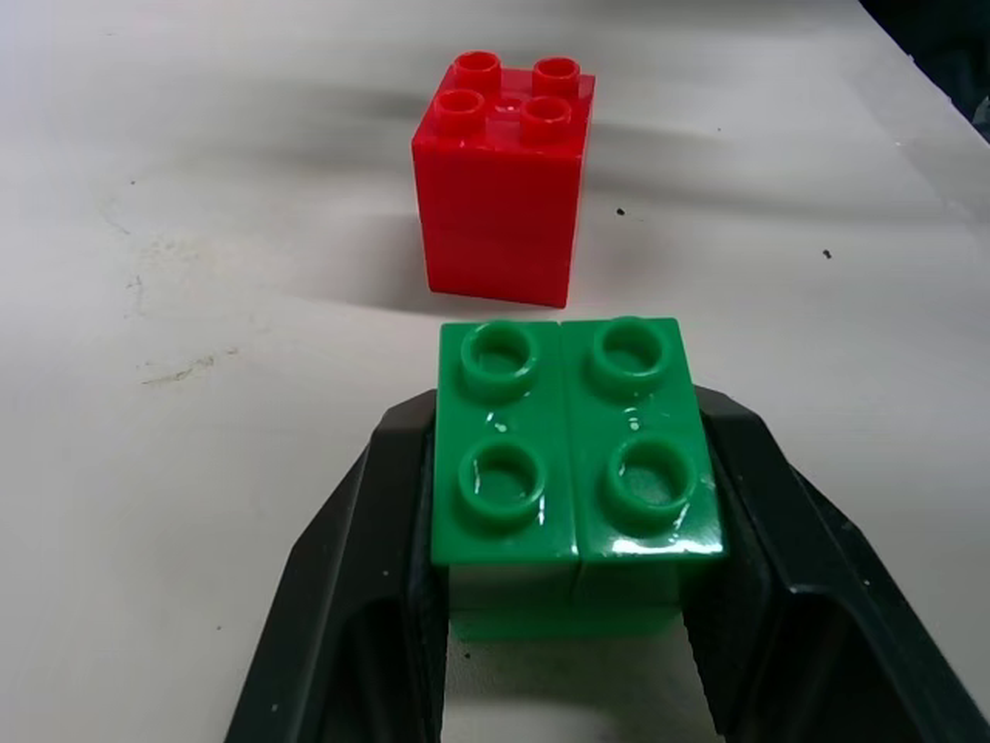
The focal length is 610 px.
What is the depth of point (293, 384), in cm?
12.4
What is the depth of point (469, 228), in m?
0.122
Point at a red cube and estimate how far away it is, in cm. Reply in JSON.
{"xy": [500, 138], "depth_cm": 11.1}
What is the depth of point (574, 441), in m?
0.072
